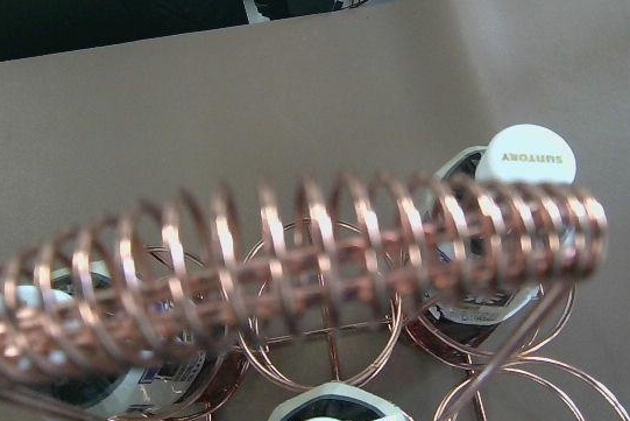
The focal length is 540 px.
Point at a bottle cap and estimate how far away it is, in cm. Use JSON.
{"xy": [525, 153], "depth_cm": 18.5}
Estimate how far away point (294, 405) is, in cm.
20.6
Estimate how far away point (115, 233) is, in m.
0.408
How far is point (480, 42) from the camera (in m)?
0.470
